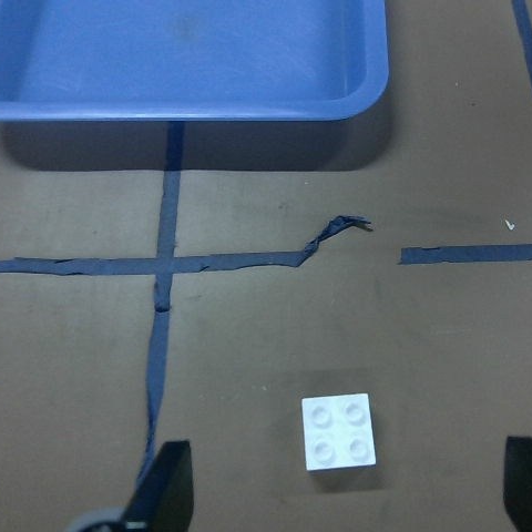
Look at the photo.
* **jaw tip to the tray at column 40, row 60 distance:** 12.9 in.
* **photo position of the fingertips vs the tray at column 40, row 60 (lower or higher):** Lower.
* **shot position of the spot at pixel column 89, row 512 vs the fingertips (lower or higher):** Lower.
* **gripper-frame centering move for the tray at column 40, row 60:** Left: 7.5 in, up: 7.0 in.
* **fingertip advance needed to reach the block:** 2.6 in.
